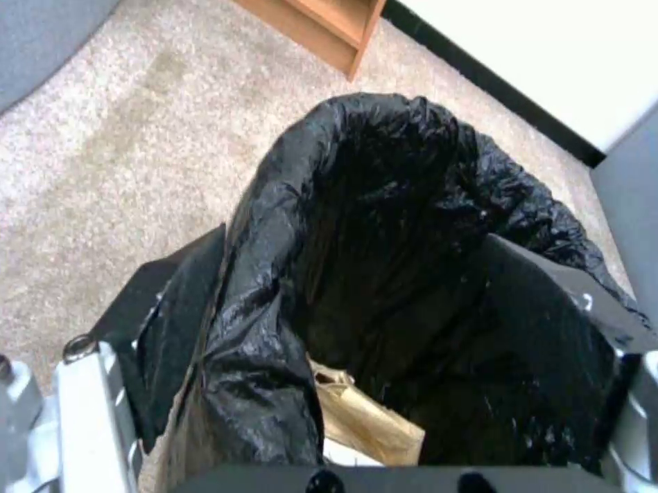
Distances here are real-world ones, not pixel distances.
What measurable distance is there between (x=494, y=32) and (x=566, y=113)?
0.315 meters

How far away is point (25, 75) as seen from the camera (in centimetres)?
39.7

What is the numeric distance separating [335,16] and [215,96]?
0.294 m

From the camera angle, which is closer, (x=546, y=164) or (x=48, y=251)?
(x=48, y=251)

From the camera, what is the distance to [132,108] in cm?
46.8

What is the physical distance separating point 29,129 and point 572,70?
1.212 metres

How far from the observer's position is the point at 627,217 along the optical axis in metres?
0.925

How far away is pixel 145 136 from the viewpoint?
1.501ft

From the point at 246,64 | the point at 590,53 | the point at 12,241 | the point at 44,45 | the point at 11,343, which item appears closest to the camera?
the point at 11,343

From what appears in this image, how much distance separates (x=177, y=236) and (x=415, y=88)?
658 millimetres

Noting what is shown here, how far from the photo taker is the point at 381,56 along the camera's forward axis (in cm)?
84.0

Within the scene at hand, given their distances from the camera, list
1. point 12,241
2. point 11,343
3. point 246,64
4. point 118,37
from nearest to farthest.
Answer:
point 11,343 < point 12,241 < point 118,37 < point 246,64

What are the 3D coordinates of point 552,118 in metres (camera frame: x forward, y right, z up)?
(1.038, 0.688, 0.296)

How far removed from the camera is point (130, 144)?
1.451 ft

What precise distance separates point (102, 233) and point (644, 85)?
51.65 inches

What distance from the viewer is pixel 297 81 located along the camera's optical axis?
65.2 cm

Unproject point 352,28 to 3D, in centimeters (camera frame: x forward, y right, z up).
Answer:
(69.3, 4.9, 33.4)

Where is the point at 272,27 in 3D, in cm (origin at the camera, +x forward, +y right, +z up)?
(69.6, -11.6, 33.8)

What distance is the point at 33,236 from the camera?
34.9cm

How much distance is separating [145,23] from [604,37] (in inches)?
43.13

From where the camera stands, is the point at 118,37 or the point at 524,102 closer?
the point at 118,37

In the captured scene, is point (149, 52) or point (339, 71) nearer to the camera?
point (149, 52)

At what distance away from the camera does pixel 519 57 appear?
0.960 m
